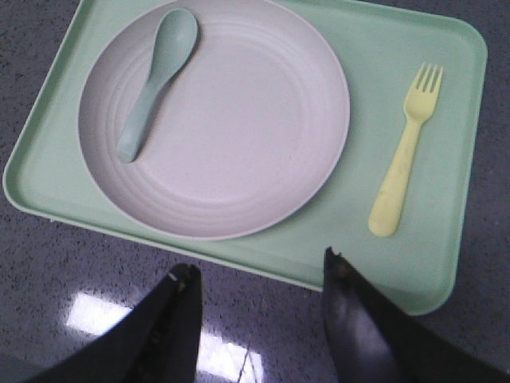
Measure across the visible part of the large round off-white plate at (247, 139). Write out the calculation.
Real size ≈ 22.3 cm
Opposite edges: (79, 119), (348, 119)
Size in pixels = 348 - 79 = 269 px
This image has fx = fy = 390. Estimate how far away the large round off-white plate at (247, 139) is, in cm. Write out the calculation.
Depth = focal length × real size / size in pixels = 390 × 22.3 / 269 = 32.3 cm
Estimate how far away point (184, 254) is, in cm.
30.9
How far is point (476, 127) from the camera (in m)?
0.338
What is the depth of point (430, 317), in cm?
29.8
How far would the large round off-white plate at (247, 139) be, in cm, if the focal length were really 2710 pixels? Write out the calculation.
Depth = focal length × real size / size in pixels = 2710 × 22.3 / 269 = 224.7 cm
